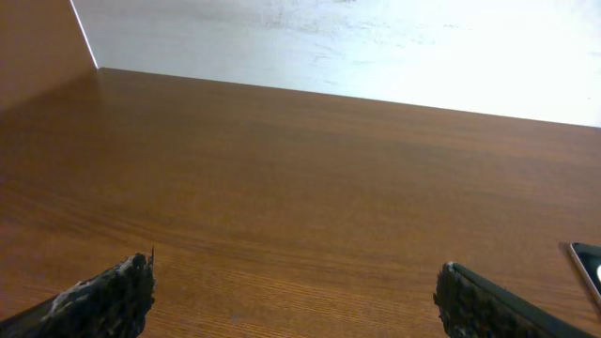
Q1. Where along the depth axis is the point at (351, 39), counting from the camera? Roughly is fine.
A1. 22 in

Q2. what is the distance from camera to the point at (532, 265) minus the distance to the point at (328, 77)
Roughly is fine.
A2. -12 in

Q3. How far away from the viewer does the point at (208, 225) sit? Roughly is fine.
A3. 13 in

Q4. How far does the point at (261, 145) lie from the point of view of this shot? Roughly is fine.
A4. 18 in

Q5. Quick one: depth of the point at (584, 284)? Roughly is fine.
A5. 11 in

